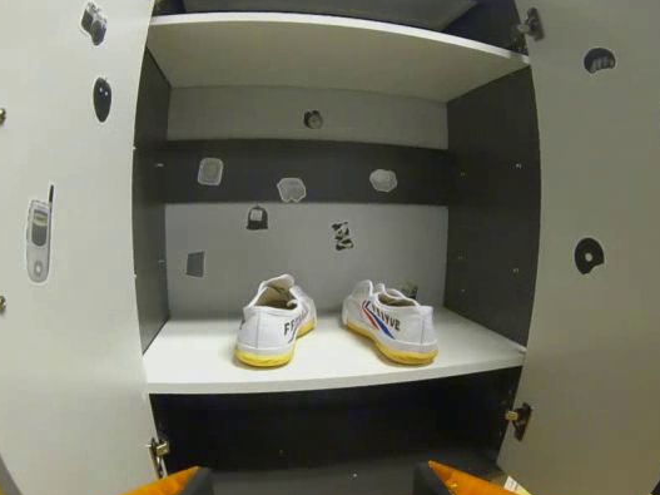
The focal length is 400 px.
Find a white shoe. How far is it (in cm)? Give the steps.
Position in the image: (277, 315)
Edges: (247, 304), (296, 340)
Span in pixels = √((296 − 247)² + (340 − 304)²) = 61 px
Real span ≈ 7.0 cm
Distance = focal length × real span / span in pixels = 400 × 7.0 / 61 = 45.9 cm
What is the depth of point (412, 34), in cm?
36.6
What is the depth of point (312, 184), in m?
0.63
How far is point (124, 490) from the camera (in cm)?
25.9
